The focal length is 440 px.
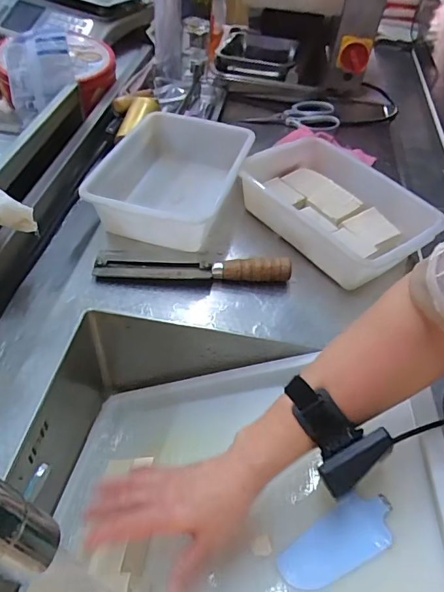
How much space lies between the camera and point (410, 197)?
2.188 ft

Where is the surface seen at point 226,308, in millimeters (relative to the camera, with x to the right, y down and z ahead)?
(6, 17, 585)

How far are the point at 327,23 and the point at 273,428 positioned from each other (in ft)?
3.590

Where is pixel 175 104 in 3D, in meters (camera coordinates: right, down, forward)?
(-0.097, -0.403, 0.934)

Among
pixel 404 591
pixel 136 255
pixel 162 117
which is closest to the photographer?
pixel 404 591

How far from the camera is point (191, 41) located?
101.6 cm

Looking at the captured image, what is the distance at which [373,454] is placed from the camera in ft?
1.260

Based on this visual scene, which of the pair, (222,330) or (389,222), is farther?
(389,222)

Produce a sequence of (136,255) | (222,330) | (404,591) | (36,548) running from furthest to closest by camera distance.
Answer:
1. (136,255)
2. (222,330)
3. (404,591)
4. (36,548)

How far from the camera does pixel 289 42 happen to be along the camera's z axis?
1150 millimetres

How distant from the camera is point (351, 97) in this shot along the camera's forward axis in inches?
42.03

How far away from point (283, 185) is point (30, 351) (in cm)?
45.9

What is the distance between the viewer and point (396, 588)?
1.184 feet

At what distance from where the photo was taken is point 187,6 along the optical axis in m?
1.282

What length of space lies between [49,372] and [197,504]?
23.3 centimetres

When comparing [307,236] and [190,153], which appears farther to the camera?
[190,153]

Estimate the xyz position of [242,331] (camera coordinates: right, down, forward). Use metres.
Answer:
(0.026, 0.045, 0.563)

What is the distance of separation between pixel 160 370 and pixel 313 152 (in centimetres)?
44.7

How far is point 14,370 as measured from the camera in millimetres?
492

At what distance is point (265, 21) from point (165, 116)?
61.5cm

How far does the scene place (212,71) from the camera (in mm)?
1046

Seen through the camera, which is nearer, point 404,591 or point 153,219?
point 404,591

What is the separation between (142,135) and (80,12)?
59.4cm
